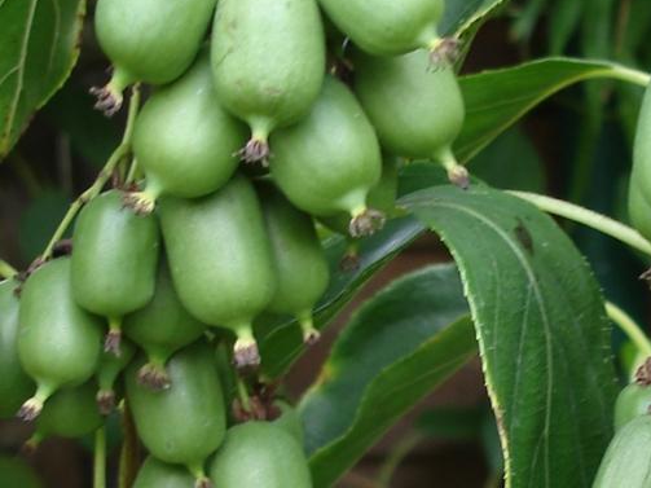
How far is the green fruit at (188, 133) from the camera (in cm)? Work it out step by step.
Endpoints: (202, 55), (201, 197)
Real size ≈ 2.4 cm
Apparent size = √((202 − 201)² + (197 − 55)²) = 142 px
Focal length ≈ 3890 px
Depth = focal length × real size ÷ apparent size = 3890 × 2.4 ÷ 142 = 65.7 cm
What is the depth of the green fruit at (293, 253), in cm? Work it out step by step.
Endpoints: (263, 181), (310, 344)
Real size ≈ 3.0 cm
Apparent size = √((310 − 263)² + (344 − 181)²) = 170 px
Depth = focal length × real size ÷ apparent size = 3890 × 3.0 ÷ 170 = 68.6 cm
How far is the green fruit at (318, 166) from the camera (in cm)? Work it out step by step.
Endpoints: (327, 76), (327, 218)
Real size ≈ 2.5 cm
Apparent size = 218 − 76 = 142 px
Depth = focal length × real size ÷ apparent size = 3890 × 2.5 ÷ 142 = 68.5 cm
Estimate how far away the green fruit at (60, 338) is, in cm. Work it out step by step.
Endpoints: (36, 268), (41, 412)
Real size ≈ 2.6 cm
Apparent size = √((41 − 36)² + (412 − 268)²) = 144 px
Depth = focal length × real size ÷ apparent size = 3890 × 2.6 ÷ 144 = 70.2 cm
